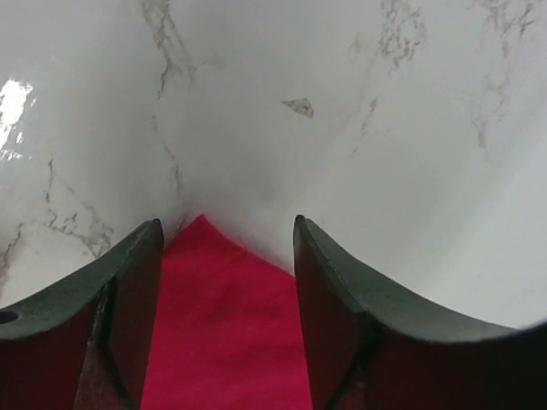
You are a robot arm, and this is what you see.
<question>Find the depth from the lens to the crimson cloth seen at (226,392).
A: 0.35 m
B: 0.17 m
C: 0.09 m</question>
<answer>B</answer>
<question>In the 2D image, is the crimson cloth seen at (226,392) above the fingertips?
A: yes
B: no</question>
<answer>B</answer>
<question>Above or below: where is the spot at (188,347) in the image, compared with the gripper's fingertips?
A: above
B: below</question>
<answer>B</answer>
